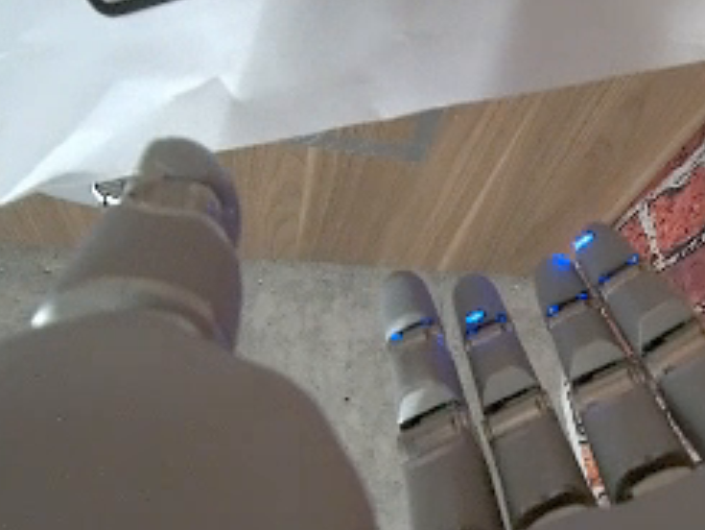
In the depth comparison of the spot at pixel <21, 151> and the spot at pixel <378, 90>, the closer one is the spot at pixel <378, 90>.
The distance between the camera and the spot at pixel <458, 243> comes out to 0.78 metres.
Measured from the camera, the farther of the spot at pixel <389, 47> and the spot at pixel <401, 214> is the spot at pixel <401, 214>.
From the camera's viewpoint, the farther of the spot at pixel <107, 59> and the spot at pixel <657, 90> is the spot at pixel <657, 90>.
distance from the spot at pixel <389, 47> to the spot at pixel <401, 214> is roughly 0.54 metres
